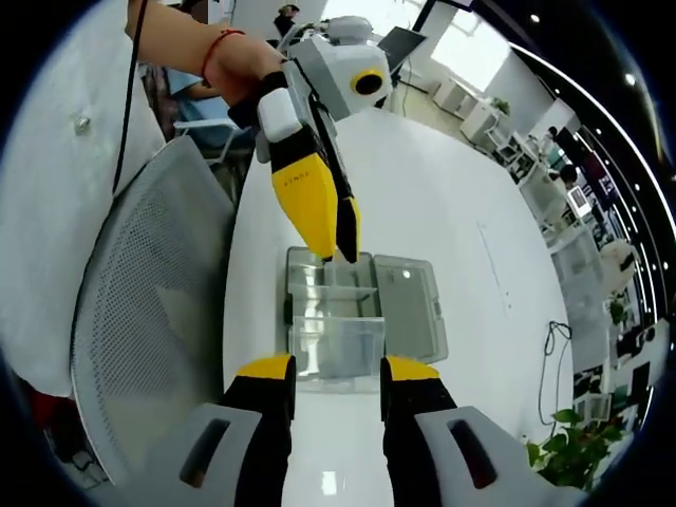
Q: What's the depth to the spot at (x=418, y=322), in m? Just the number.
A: 0.310
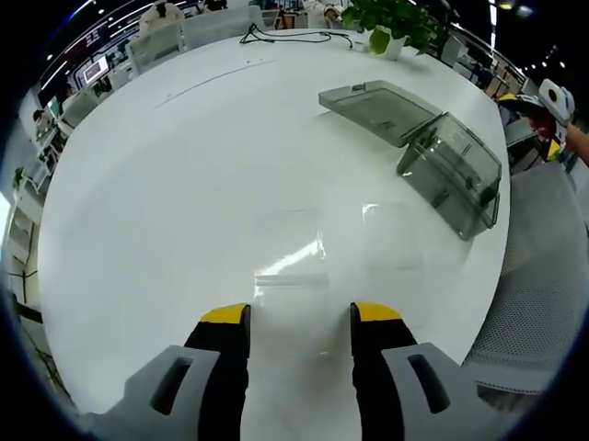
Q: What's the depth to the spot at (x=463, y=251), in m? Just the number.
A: 0.144
